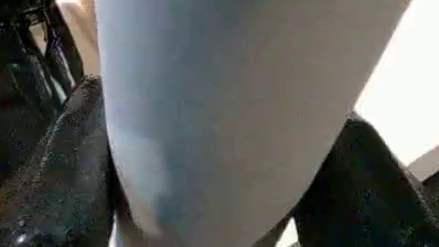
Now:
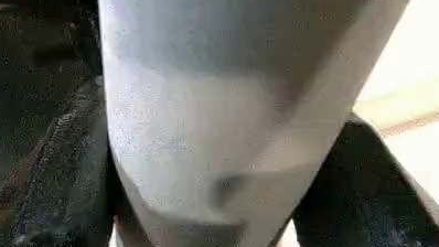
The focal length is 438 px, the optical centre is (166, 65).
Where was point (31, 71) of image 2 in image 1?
out of view
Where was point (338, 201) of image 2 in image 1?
on the gripper
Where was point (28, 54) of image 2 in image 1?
out of view
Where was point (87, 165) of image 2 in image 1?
on the gripper
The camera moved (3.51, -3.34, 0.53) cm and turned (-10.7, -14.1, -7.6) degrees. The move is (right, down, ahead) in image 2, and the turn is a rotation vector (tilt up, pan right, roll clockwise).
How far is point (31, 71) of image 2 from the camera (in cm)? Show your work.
Match in image 1: out of view, so can't triangulate
Depth ≈ 29.8 cm
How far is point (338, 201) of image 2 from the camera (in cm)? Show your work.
Match in image 1: it moves with the camera, so can't triangulate
Depth ≈ 7.2 cm
